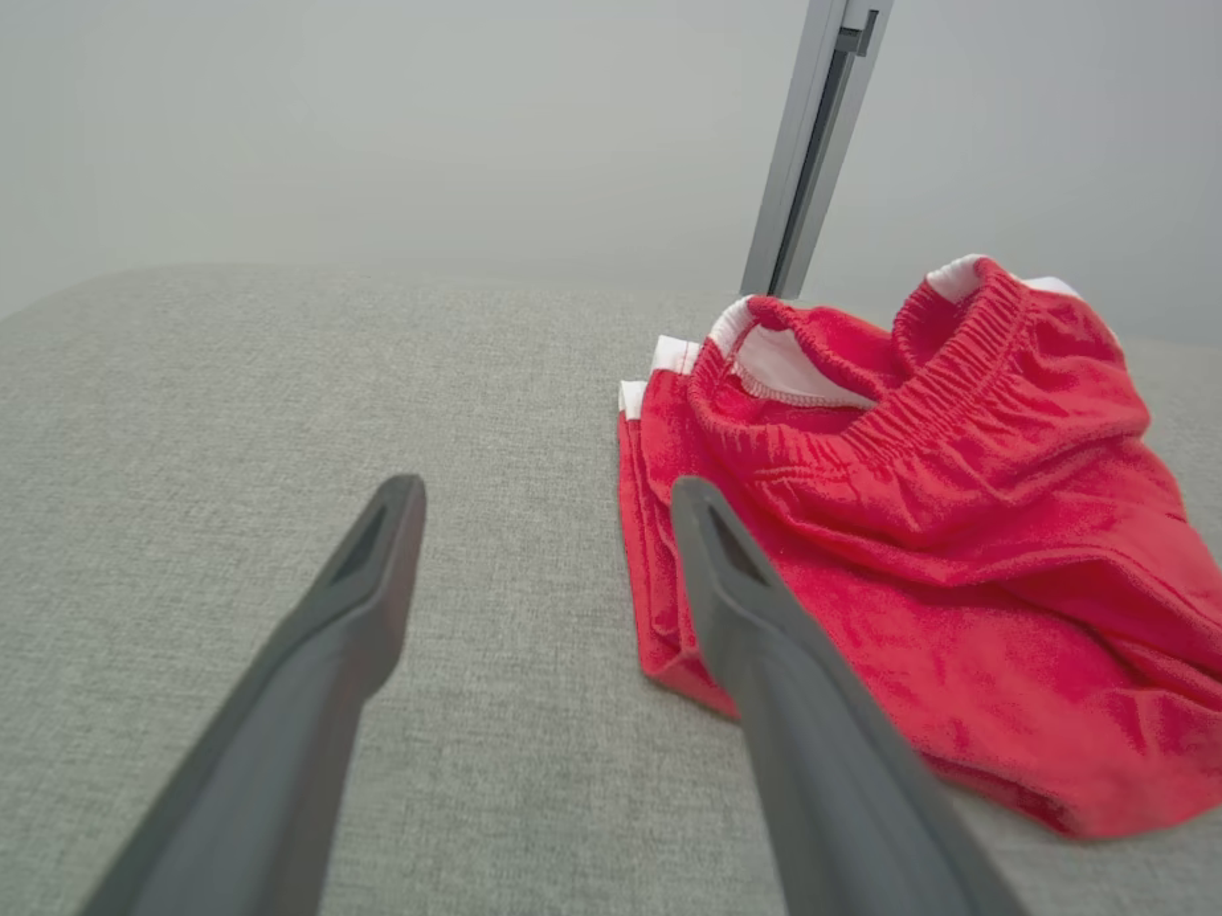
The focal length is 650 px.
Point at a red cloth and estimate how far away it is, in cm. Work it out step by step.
Location: (957, 507)
Edge pixels: (762, 297), (1067, 835)
Span in pixels = sqrt((1067 - 762)^2 + (835 - 297)^2) = 618 px
Physical span ≈ 17.7 cm
Depth = focal length * physical span / span in pixels = 650 * 17.7 / 618 = 18.6 cm
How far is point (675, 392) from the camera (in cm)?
25.5
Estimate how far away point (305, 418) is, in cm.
26.4
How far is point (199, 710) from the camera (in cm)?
16.5
